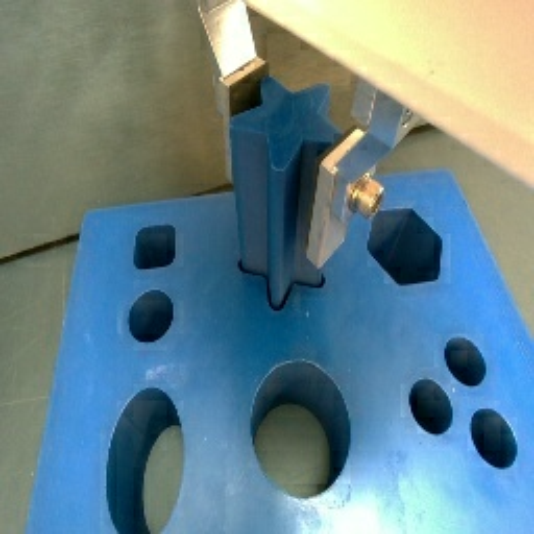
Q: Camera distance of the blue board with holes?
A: ~15 centimetres.
